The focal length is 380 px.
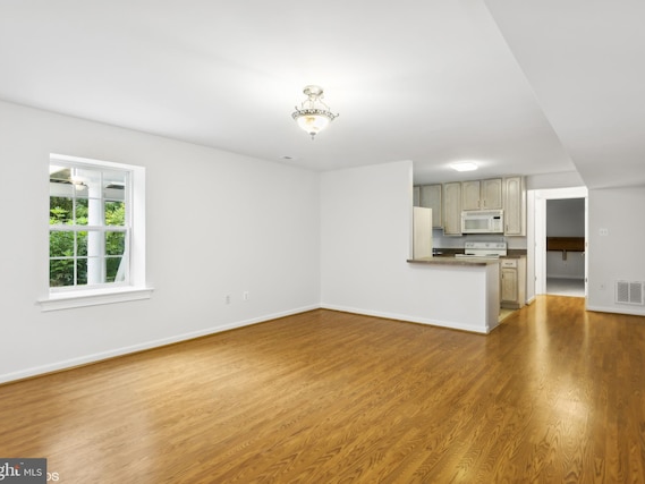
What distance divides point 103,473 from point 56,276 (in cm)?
244

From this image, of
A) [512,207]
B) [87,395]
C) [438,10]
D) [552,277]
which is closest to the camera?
[438,10]

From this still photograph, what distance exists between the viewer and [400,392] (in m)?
3.06

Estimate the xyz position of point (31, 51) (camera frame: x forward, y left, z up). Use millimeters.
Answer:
(2430, 1839, 1204)

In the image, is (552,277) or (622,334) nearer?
(622,334)

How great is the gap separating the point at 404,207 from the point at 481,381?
9.86ft

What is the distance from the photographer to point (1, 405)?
2892 millimetres

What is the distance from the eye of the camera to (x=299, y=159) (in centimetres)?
562

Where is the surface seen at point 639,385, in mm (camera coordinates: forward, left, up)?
(3109, -2665, -1208)

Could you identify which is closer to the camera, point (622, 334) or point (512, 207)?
point (622, 334)

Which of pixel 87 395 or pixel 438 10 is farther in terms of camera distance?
pixel 87 395

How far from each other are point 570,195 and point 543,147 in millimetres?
3786

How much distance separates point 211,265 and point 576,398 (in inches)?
162

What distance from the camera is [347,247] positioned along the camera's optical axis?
6.37 m

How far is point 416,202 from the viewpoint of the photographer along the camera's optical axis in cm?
800

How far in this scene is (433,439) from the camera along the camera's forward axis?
2.34 meters

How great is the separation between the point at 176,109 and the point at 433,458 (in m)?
3.40

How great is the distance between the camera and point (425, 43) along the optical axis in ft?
7.33

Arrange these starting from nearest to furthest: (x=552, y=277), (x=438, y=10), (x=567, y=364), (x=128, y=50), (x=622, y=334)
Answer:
(x=438, y=10)
(x=128, y=50)
(x=567, y=364)
(x=622, y=334)
(x=552, y=277)

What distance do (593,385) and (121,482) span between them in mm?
3499

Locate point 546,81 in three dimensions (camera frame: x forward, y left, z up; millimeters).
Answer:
(1929, -1163, 833)

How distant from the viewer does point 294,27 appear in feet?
6.89

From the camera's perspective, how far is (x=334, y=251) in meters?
6.53
